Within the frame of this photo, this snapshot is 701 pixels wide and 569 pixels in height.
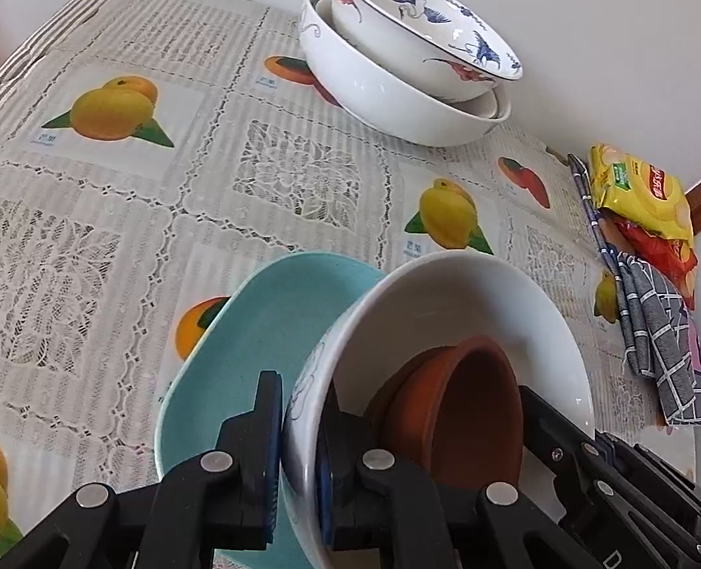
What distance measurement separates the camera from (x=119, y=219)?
17.9 centimetres

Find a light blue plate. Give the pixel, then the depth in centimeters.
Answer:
(262,330), 17.3 centimeters

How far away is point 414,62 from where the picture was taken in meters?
0.240

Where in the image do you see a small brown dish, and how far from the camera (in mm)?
(464,408), 138 mm

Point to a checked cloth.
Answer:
[673, 350]

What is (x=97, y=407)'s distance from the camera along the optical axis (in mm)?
140

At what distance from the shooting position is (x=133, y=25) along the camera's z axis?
0.246m

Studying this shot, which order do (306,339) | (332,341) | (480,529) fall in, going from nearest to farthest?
(480,529)
(332,341)
(306,339)

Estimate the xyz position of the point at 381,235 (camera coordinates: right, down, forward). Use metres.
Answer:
(0.020, -0.031, 0.255)

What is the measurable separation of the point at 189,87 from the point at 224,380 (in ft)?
0.673

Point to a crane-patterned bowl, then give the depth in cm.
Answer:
(418, 17), 33.1 cm

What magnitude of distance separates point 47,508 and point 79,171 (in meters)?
0.174

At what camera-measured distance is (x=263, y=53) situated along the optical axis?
292mm

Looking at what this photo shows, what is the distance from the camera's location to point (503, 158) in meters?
0.394

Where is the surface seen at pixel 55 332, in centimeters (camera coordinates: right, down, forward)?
(-13.0, 2.2, 14.2)

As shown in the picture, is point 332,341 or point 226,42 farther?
point 226,42

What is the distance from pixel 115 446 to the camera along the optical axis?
0.451 ft

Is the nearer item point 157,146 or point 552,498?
point 552,498

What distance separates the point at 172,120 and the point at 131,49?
9.3 cm

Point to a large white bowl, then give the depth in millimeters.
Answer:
(386, 89), 239 millimeters

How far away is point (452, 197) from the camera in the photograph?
0.973ft

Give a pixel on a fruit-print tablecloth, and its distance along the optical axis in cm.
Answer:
(53, 246), 15.6 cm

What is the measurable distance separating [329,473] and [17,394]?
5.69 inches
